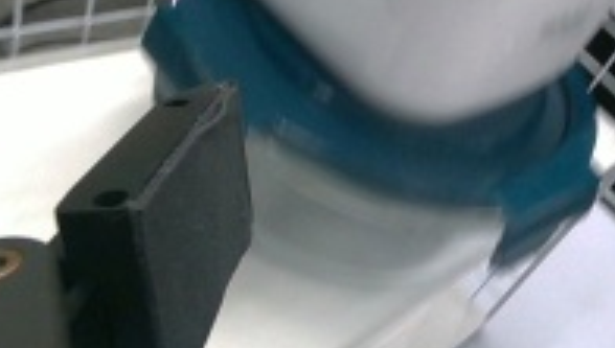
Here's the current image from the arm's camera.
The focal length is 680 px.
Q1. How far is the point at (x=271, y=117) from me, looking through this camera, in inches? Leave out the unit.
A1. 7.0

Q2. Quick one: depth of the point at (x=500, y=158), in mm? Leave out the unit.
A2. 197

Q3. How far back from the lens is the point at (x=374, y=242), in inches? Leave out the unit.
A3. 8.1

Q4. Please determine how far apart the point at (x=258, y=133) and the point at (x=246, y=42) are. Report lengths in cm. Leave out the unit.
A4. 3.1

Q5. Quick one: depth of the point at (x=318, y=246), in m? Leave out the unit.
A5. 0.216

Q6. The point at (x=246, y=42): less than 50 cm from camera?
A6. Yes

